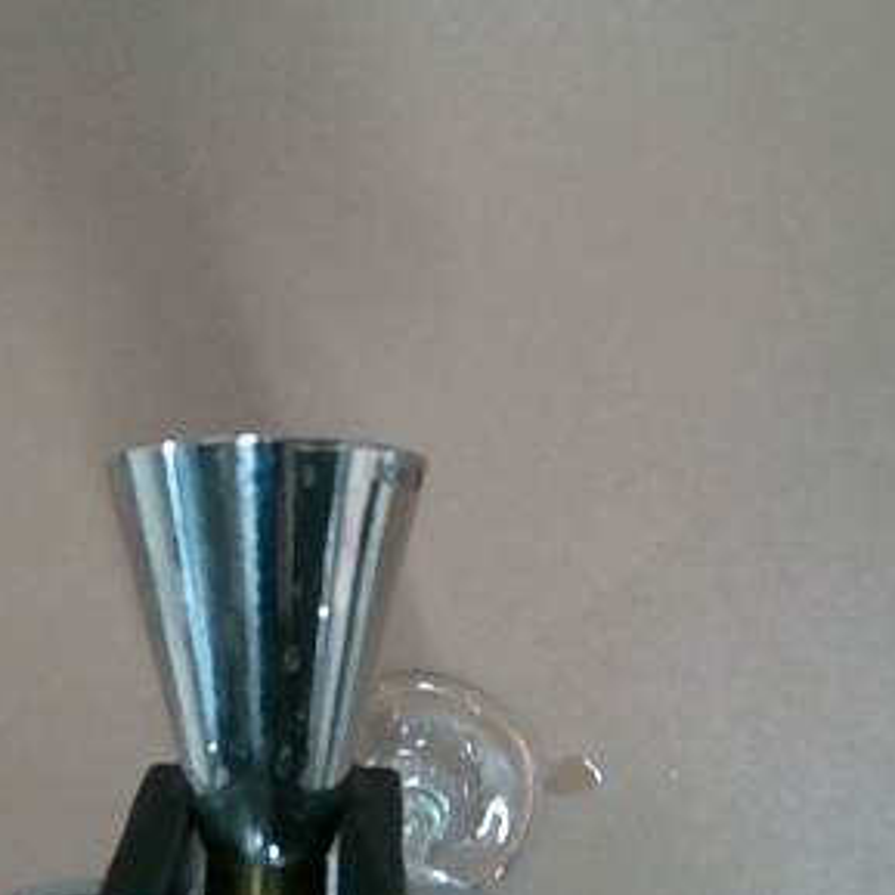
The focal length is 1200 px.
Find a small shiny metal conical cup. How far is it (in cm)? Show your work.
Pixel: (261, 540)
Edge pixels: (189, 782), (275, 439)
Apparent size = sqrt((275 - 189)^2 + (782 - 439)^2) = 354 px
True size: about 4.3 cm
Distance = focal length * true size / apparent size = 1200 * 4.3 / 354 = 14.6 cm
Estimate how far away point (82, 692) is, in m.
0.372
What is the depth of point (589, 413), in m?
0.340
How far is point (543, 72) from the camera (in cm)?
33.3
